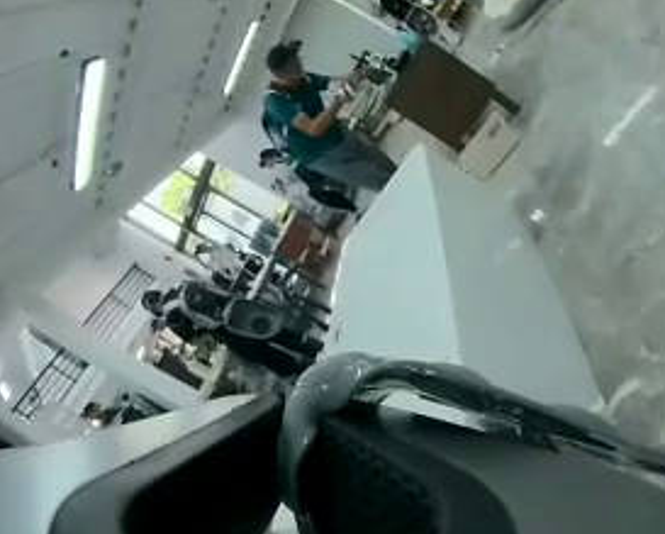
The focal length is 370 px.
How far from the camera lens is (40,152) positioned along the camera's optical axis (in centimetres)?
234.7

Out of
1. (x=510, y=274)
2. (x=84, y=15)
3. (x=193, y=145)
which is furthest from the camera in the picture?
(x=193, y=145)

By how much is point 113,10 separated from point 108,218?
7.685ft

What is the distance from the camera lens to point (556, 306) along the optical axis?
3.832ft

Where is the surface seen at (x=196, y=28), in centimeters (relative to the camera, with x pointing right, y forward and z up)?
(-155.5, 349.2, 271.6)

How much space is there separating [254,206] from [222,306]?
126.24 inches

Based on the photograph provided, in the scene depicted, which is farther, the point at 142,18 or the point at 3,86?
the point at 142,18

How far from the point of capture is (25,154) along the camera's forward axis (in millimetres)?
2191

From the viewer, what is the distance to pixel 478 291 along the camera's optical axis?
36.45 inches

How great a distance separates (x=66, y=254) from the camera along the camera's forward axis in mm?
3285

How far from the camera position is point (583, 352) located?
1044 mm

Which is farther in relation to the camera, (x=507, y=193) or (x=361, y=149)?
(x=361, y=149)

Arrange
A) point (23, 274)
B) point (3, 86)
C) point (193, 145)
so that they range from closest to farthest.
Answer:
point (3, 86), point (23, 274), point (193, 145)

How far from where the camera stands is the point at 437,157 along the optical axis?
5.335ft

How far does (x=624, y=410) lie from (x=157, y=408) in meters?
3.56

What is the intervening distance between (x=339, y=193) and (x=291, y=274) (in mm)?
1210

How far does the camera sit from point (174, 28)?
10.148 feet

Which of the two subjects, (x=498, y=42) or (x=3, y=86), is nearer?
(x=3, y=86)

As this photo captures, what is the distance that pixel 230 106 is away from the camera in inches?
198.46

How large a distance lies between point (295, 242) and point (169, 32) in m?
3.04

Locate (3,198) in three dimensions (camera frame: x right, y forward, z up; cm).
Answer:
(-253.1, 218.7, 44.3)

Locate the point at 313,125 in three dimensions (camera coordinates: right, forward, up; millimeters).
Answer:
(-121, 2273, 918)

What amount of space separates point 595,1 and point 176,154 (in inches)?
190.08
